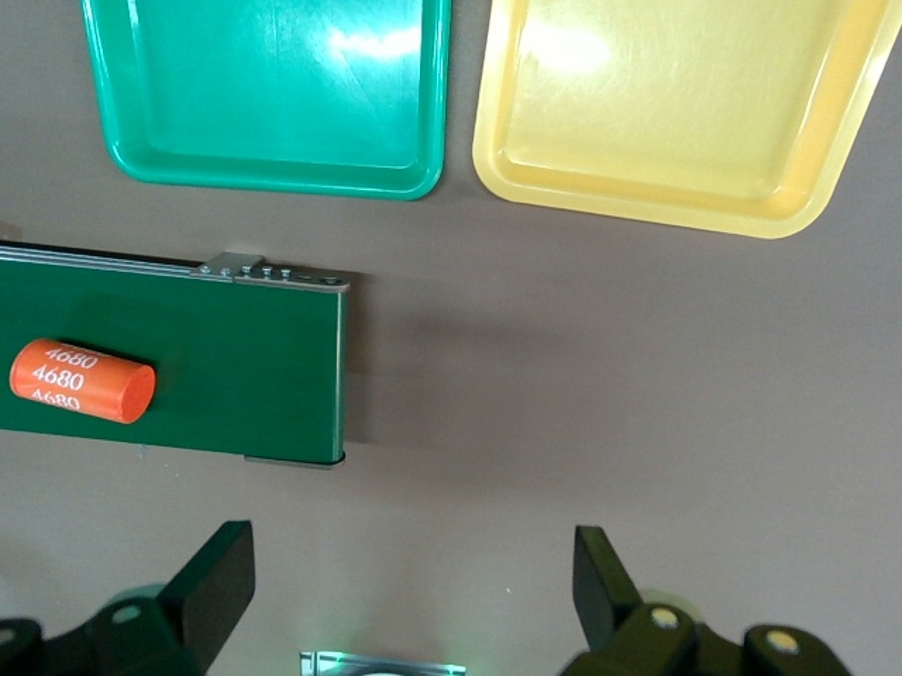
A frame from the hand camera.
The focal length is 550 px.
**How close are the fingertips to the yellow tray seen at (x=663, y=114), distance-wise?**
The gap is 36.7 cm.

